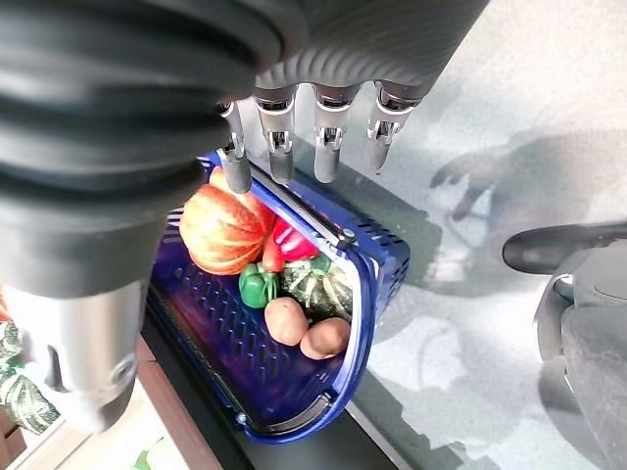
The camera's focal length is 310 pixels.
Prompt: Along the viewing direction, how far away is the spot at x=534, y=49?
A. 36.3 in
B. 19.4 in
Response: B

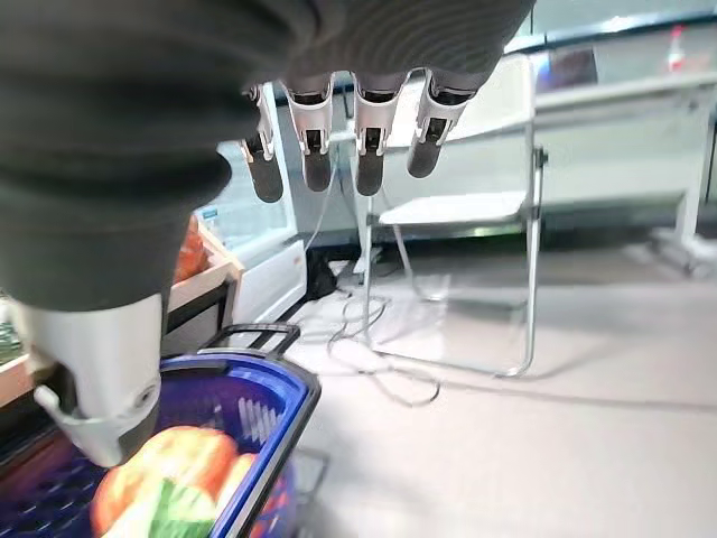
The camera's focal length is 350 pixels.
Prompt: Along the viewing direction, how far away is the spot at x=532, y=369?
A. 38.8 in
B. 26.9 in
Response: A

